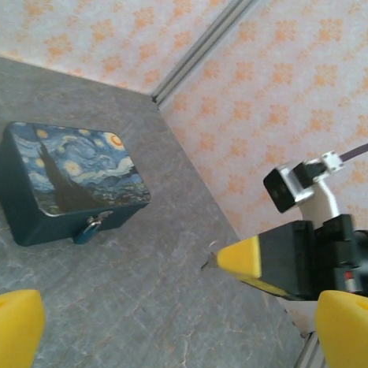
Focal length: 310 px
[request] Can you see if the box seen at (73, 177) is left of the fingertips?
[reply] yes
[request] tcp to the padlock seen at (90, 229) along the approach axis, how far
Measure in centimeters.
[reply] about 26cm
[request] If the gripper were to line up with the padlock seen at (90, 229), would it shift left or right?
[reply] left
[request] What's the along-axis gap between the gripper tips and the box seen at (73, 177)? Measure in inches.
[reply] about 11in
